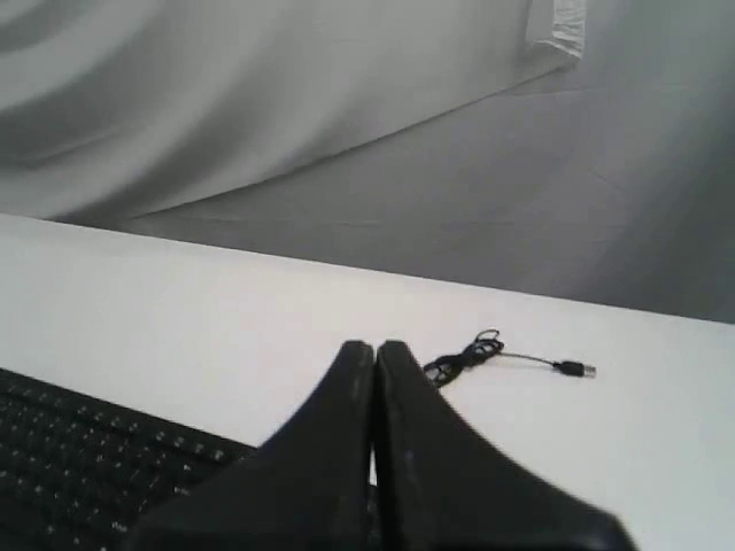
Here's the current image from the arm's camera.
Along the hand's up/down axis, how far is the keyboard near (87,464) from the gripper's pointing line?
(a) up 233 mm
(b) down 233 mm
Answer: (b)
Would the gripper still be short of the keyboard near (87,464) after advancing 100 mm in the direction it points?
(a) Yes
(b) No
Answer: (a)
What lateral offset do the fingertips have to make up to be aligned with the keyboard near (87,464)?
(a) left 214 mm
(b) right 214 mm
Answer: (a)
